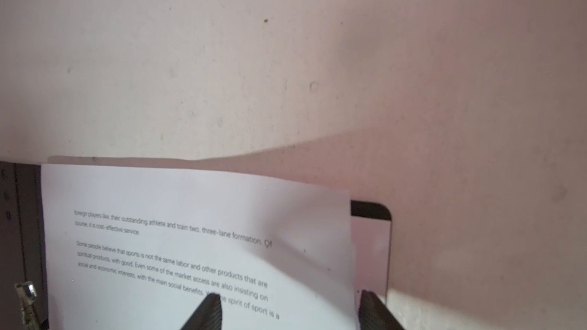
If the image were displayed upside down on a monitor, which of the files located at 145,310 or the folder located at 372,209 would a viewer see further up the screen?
The files
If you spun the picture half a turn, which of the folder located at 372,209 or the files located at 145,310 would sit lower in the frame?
The folder
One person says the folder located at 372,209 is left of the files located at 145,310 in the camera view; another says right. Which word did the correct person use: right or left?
Right
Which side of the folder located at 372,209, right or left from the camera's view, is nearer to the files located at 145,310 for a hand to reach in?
Left
